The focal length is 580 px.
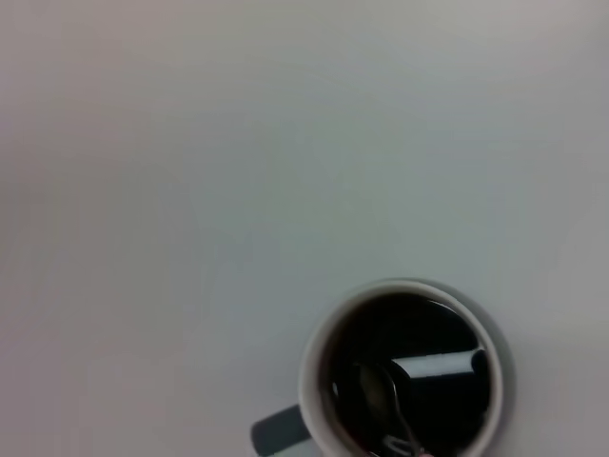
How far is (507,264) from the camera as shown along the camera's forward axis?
11.94 inches

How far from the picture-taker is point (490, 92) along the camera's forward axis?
0.324 metres

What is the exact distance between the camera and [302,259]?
0.337 metres

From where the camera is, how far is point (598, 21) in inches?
12.37

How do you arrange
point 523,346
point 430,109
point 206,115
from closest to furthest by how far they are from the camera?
1. point 523,346
2. point 430,109
3. point 206,115

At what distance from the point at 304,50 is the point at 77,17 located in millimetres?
182

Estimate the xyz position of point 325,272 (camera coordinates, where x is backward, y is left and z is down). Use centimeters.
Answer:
(-33.1, -1.6, 2.4)

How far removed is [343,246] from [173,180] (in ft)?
0.401

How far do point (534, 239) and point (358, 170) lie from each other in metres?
0.102

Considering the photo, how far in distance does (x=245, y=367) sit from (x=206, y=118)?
160 mm

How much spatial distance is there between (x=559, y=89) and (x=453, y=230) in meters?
0.094

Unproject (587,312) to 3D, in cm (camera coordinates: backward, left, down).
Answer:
(-28.8, -14.2, 4.0)

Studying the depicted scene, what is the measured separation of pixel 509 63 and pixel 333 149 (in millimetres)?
108

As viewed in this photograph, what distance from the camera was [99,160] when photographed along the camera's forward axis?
395mm

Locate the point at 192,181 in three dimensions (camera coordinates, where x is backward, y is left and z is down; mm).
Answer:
(-370, 67, -32)

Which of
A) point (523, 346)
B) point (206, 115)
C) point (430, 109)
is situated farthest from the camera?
point (206, 115)

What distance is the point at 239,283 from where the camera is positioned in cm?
34.6

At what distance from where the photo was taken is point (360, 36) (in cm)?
35.5

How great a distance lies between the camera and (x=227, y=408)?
1.091ft

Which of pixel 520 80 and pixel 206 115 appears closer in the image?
pixel 520 80

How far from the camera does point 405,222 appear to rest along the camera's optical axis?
1.061 ft

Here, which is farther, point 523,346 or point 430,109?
point 430,109
